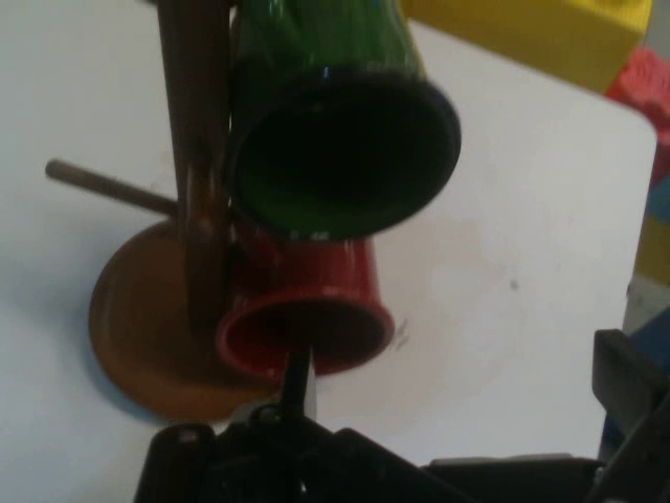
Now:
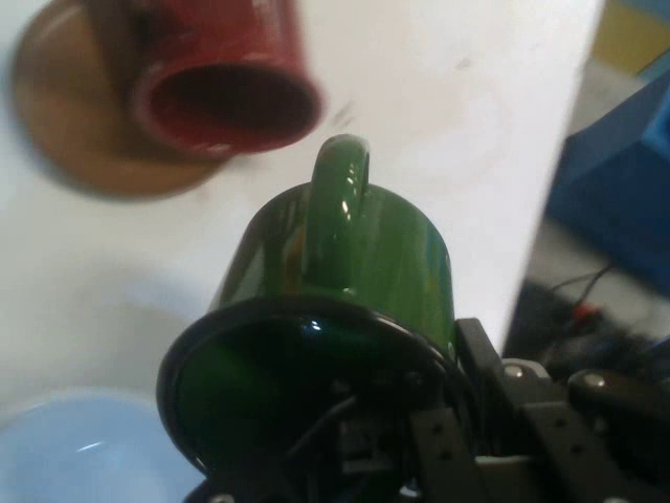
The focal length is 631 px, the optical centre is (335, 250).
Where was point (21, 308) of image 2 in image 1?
out of view
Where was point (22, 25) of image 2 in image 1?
[105, 258]
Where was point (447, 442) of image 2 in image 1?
on the gripper
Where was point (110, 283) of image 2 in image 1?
out of view
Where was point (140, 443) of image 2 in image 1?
out of view
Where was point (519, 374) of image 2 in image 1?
on the gripper
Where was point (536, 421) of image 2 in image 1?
on the gripper
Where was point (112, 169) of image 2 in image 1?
[177, 393]
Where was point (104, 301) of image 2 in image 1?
out of view
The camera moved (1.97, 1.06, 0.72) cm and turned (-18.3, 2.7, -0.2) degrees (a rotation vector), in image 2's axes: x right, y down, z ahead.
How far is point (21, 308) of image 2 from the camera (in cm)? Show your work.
Same point in image 1: out of view, so can't triangulate
Estimated depth ≈ 37.8 cm
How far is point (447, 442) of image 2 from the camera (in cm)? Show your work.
Same point in image 1: it moves with the camera, so can't triangulate
Estimated depth ≈ 10.6 cm
